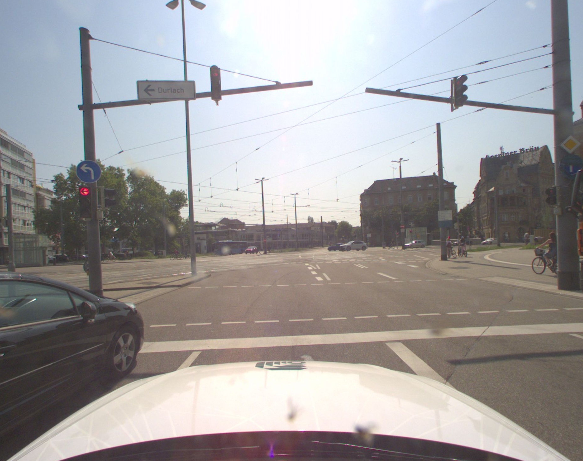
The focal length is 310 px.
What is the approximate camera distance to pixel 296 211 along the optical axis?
78.7 m

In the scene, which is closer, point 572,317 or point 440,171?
point 572,317

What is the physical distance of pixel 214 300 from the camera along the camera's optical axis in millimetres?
8824

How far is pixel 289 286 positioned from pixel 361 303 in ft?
13.7

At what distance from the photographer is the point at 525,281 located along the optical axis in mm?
11611

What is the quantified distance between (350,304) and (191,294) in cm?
516

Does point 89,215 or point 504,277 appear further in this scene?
point 89,215

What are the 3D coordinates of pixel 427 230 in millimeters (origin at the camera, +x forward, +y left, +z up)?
(71392, -30622, -197)

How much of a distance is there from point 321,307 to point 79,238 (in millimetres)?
57974

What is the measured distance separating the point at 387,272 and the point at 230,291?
959 centimetres

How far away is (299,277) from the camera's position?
1510cm

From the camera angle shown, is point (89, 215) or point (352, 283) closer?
point (352, 283)

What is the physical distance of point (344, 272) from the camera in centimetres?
1739

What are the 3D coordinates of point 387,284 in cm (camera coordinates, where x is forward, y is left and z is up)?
(1201, -372, -207)

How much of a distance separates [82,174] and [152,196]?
206 ft

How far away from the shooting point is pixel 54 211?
54.4 metres

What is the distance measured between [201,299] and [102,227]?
59993 millimetres

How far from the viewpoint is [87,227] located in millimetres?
57599

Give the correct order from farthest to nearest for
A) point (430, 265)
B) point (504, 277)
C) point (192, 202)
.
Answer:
point (430, 265)
point (192, 202)
point (504, 277)

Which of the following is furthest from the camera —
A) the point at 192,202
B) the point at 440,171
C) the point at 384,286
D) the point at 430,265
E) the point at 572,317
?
the point at 440,171

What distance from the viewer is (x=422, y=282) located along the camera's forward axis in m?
12.2

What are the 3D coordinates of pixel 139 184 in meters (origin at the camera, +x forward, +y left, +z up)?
(66.98, 33.93, 9.99)

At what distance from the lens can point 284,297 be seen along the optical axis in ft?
29.8
